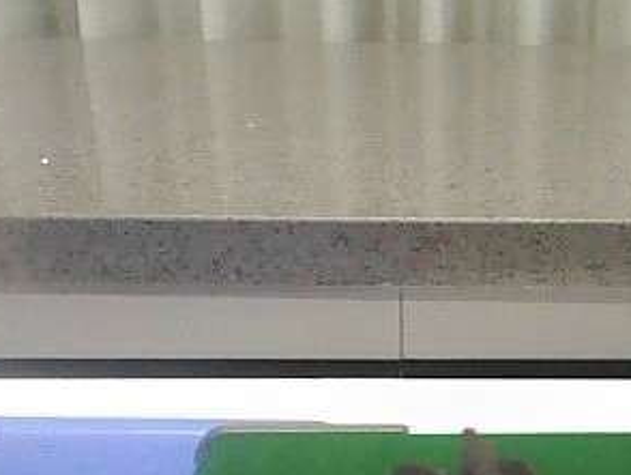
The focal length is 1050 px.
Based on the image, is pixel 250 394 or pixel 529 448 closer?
pixel 529 448

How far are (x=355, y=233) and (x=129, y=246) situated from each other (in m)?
0.123

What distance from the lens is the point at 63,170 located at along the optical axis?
0.673m

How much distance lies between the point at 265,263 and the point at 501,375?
0.150 m

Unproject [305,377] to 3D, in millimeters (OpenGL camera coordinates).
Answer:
(-6, -81, -612)

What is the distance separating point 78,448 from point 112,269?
5.13 inches

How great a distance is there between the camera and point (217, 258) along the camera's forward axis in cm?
58.6

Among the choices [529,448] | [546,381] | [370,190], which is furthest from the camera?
[370,190]

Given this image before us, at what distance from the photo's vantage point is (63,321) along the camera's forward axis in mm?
616

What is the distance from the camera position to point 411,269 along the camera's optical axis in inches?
22.56

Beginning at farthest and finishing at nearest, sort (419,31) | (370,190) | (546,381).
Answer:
(419,31) > (370,190) > (546,381)

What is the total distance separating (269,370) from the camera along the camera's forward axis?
24.22 inches

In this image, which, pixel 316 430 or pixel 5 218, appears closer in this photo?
pixel 316 430

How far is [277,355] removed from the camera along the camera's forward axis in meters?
0.610

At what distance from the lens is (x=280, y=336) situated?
605 mm

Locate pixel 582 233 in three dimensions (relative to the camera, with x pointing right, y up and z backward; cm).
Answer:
(14.2, 0.3, -55.1)

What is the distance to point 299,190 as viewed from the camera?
0.619 metres

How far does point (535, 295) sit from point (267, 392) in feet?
0.517

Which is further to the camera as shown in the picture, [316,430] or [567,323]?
[567,323]

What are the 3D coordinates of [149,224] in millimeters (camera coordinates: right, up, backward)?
(-88, 6, -584)

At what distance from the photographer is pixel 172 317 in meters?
0.608

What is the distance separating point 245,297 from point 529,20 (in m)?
0.569

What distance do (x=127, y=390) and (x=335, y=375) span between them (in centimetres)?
11.5
